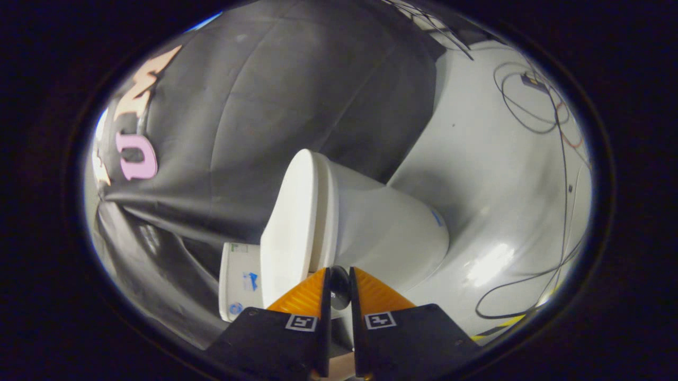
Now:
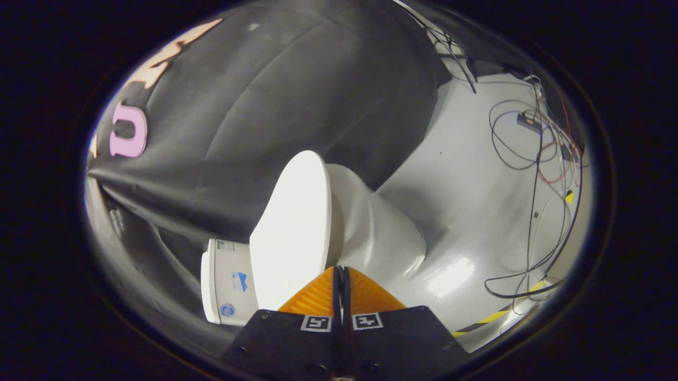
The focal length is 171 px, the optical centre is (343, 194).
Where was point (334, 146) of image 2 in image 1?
[331, 134]
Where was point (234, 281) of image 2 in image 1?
[245, 281]
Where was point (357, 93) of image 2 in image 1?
[338, 76]
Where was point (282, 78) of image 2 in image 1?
[257, 80]
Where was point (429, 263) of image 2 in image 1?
[454, 255]
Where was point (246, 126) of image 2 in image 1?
[239, 132]
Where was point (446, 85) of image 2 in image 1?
[443, 57]
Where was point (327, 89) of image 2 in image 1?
[304, 79]
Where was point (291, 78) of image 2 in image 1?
[265, 78]
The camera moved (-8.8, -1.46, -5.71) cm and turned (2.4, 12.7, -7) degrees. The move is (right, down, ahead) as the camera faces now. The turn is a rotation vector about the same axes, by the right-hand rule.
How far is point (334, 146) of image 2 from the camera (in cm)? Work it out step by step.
Same point in image 1: (331, 134)
Lens distortion: too large to triangulate
Depth by eye ~ 54.9 cm
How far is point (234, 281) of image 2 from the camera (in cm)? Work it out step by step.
Same point in image 1: (245, 281)
Lens distortion: too large to triangulate
Depth by eye ~ 35.6 cm
